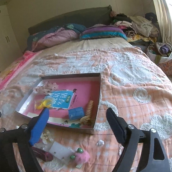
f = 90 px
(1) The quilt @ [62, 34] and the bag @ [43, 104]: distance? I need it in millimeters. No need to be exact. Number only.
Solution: 1202
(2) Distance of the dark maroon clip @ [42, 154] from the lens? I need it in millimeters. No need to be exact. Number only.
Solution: 155
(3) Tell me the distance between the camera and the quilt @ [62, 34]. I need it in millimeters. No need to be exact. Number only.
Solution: 1118
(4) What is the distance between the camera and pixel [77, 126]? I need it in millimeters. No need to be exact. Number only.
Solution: 222
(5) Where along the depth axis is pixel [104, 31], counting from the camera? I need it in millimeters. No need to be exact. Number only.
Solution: 955
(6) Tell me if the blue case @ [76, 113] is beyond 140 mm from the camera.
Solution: Yes
